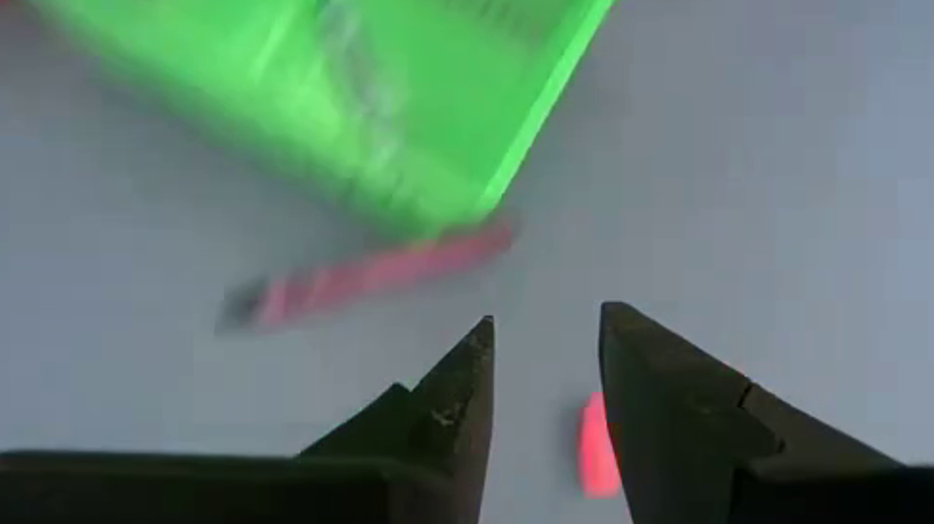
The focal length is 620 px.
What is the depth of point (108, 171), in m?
0.193
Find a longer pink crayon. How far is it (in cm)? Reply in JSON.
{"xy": [366, 278], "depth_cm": 18.9}
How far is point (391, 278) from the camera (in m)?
0.192
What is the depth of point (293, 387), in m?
0.178
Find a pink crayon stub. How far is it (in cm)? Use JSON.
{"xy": [594, 442], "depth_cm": 17.9}
